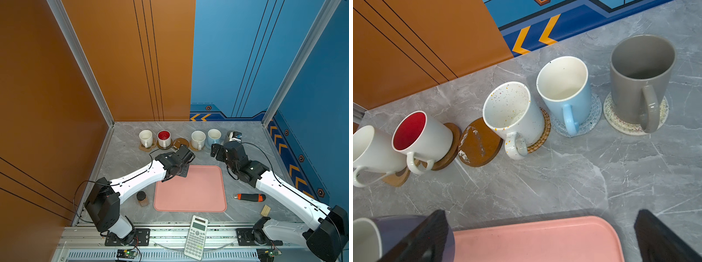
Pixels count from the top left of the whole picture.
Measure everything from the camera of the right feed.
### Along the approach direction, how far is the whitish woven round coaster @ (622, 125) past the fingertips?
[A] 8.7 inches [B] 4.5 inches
A

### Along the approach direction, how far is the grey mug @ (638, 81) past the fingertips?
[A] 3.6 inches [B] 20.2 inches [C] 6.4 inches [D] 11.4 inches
C

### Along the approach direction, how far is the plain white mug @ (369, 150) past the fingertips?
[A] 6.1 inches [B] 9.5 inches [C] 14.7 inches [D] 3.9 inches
B

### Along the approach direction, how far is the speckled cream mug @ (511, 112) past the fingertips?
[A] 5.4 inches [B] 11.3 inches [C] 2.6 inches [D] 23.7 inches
B

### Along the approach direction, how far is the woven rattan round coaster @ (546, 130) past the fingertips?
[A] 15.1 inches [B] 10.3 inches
B

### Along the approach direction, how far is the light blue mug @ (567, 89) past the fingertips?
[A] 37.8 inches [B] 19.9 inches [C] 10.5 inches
C

